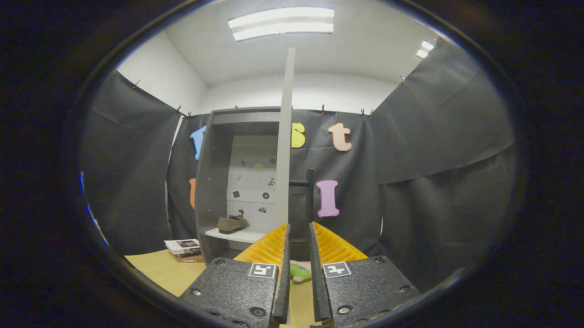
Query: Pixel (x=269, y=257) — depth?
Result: 7.8 cm.
